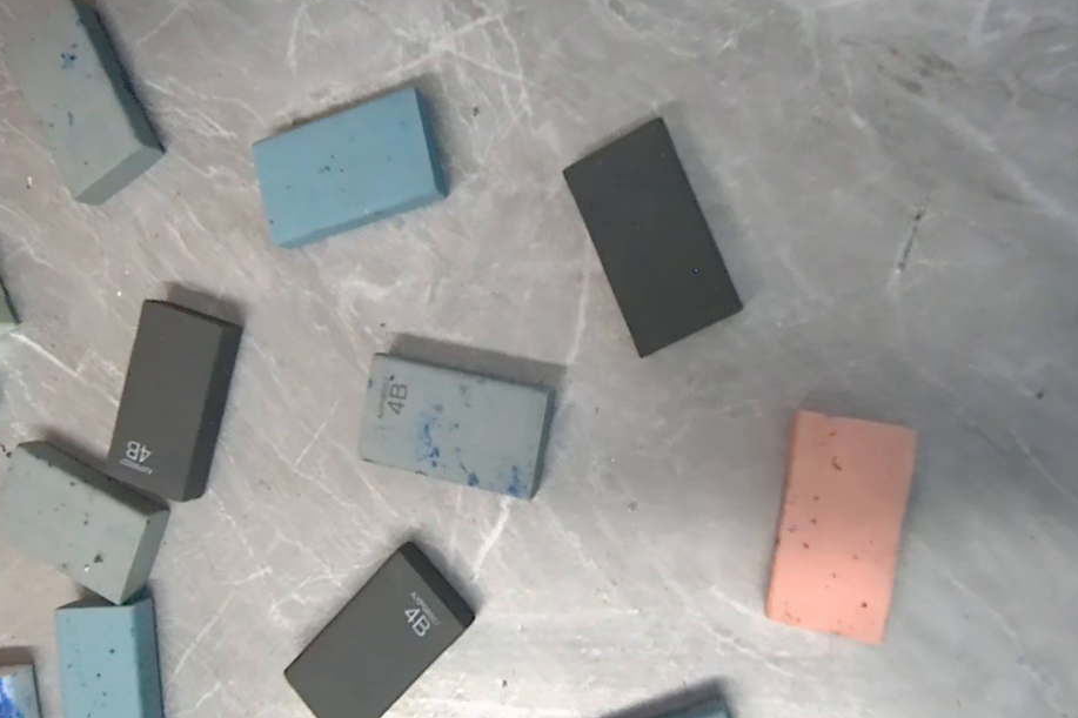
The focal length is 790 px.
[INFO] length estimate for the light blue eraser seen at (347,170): 2 in
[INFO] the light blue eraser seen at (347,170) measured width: 1 in
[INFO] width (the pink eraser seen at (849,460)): 1 in
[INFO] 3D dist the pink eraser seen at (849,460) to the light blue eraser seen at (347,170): 5 in
